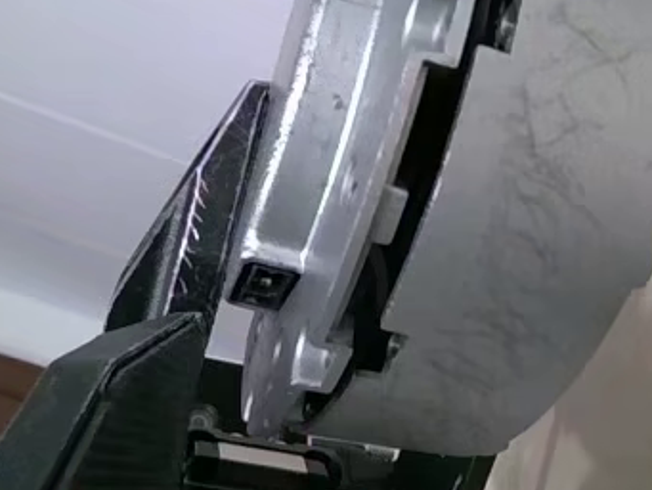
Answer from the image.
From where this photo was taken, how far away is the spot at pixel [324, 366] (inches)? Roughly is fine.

3 in

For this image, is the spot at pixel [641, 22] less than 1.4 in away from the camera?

nope

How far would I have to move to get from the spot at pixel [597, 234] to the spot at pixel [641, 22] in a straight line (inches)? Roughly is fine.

1 in

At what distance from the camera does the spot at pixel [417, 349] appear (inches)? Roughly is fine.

3 in

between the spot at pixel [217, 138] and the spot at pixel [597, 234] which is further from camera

the spot at pixel [217, 138]

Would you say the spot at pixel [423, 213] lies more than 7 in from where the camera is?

nope

